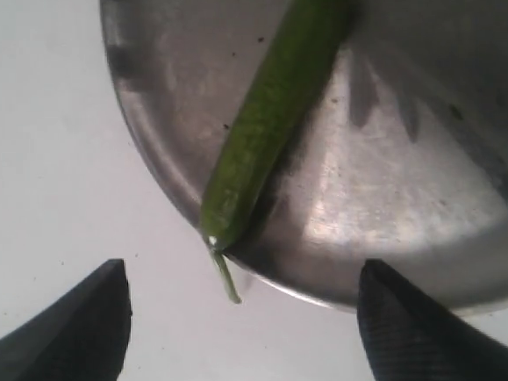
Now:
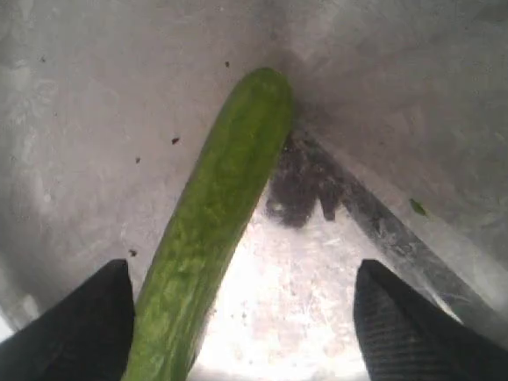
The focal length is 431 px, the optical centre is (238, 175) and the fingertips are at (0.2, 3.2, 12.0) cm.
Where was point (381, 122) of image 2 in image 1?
[429, 26]
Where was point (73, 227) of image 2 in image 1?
[187, 102]
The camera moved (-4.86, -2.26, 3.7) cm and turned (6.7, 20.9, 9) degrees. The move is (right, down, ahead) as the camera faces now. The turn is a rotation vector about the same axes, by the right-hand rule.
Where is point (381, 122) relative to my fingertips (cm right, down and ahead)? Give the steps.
Same point in image 1: (429, 26)
Lens distortion: small
Without the rotation = (429, 26) rotated by (-6.7, -20.9, -9) degrees = (239, 76)
Disparity in x = 239 − 381 = -142 px
Pixels from centre = 239 − 238 = 1 px
Depth = (focal length × move right − pixels from centre × move ahead) ÷ disparity = (431 × (-4.86) − 1 × 3.7) ÷ (-142) = (-2094.66 − 3.7) ÷ (-142) = -2098.36 ÷ (-142) = 14.8 cm
Right of the camera = (x − centre x) × depth ÷ focal length = (381 − 238) × 14.8 ÷ 431 = 4.9 cm
Down from the camera = (y − centre y) × depth ÷ focal length = (122 − 175) × 14.8 ÷ 431 = -1.8 cm
From the fingertips = (right, down, depth) − fingertips = (4.9, -1.8, 14.8) − (0.2, 3.2, 12.0) = (4.7, -5.0, 2.8) cm
Between the fingers? no
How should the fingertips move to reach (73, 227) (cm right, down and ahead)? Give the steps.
Same point in image 1: (187, 102)
Lens distortion: small
Without the rotation = (187, 102) rotated by (-6.7, -20.9, -9) degrees = (6, 171)
Disparity in x = 6 − 73 = -67 px
Pixels from centre = 6 − 238 = -232 px
Depth = (focal length × move right − pixels from centre × move ahead) ÷ disparity = (431 × (-4.86) − (-232) × 3.7) ÷ (-67) = (-2094.66 − (-858.4)) ÷ (-67) = -1236.26 ÷ (-67) = 18.5 cm
Right of the camera = (x − centre x) × depth ÷ focal length = (73 − 238) × 18.5 ÷ 431 = -7.1 cm
Down from the camera = (y − centre y) × depth ÷ focal length = (227 − 175) × 18.5 ÷ 431 = 2.2 cm
From the fingertips = (right, down, depth) − fingertips = (-7.1, 2.2, 18.5) − (0.2, 3.2, 12.0) = (-7.3, -1.0, 6.5) cm
Between the fingers? no
